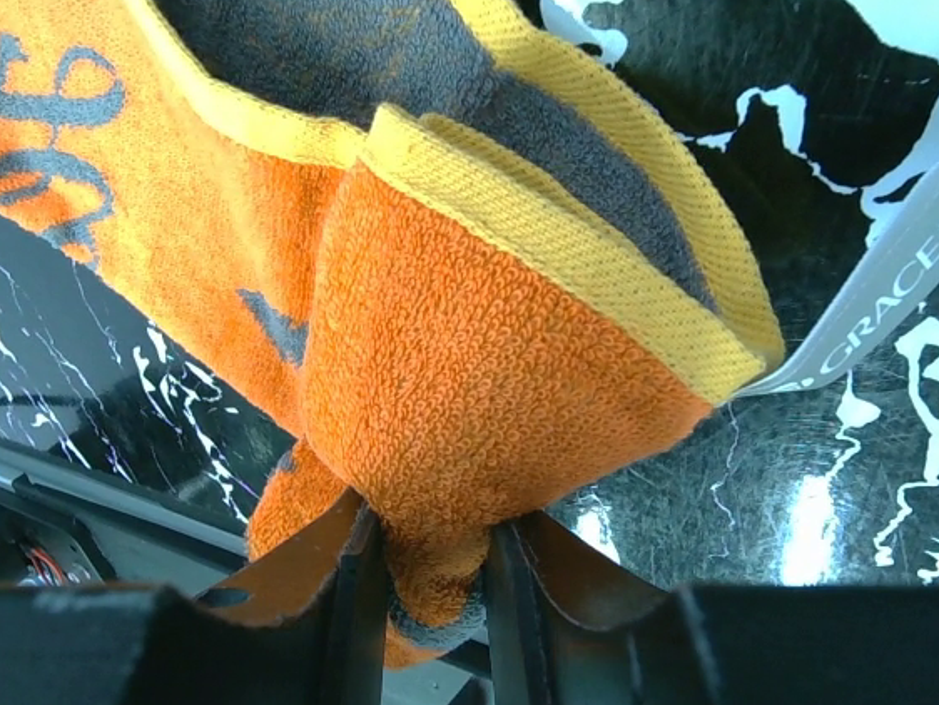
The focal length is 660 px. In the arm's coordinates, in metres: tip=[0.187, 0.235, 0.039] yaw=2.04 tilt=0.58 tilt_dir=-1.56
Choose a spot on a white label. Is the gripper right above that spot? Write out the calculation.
White label: pixel (878, 288)
Where the gripper would land: (495, 401)
Error right in the picture: about 0.071 m
Error up in the picture: about 0.051 m
Picture right, in the arm's axes = (cos(yaw), sin(yaw)) = (cos(2.04), sin(2.04)) = (-0.452, 0.892)
Picture up, in the arm's axes = (-sin(yaw), cos(yaw)) = (-0.892, -0.452)
Move = error right * picture right + error up * picture up = 0.071 * (-0.452, 0.892) + 0.051 * (-0.892, -0.452) = (-0.078, 0.040) m
Goal = tip + move = (0.187, 0.235) + (-0.078, 0.040) = (0.109, 0.275) m
Length of the move = sqrt((-0.078)^2 + 0.040^2) = 0.088 m
Lined up (within 0.02 m)? 0.088 >= 0.02, so no
